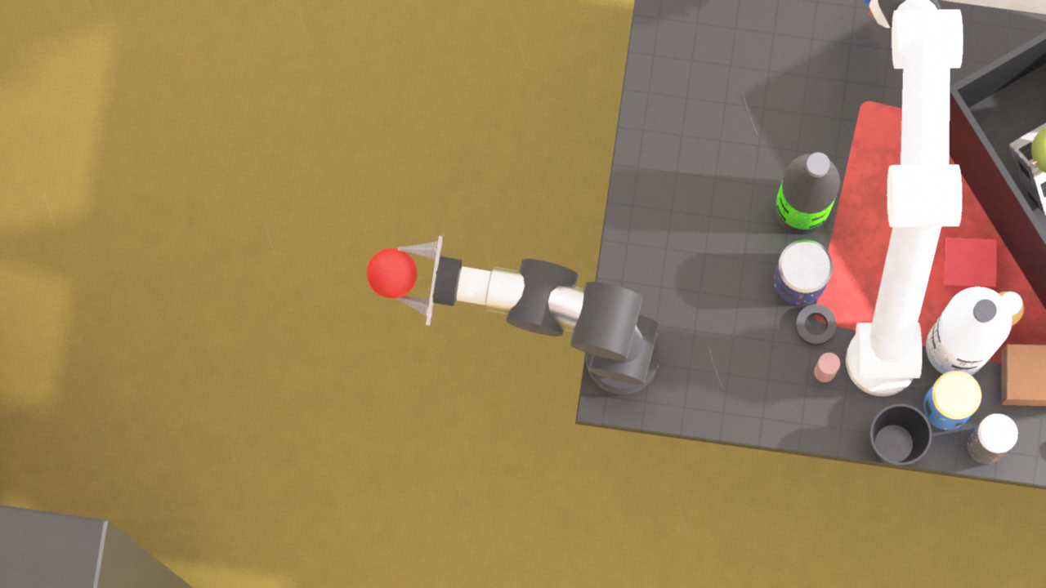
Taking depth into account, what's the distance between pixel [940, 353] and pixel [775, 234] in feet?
1 ft
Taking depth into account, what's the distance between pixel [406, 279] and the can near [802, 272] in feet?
2 ft
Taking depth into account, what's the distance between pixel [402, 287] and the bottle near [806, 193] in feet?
2 ft
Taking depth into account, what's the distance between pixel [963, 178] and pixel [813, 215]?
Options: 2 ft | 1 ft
1 ft
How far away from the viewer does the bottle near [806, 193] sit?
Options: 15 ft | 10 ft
15 ft
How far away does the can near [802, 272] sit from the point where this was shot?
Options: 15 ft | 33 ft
15 ft
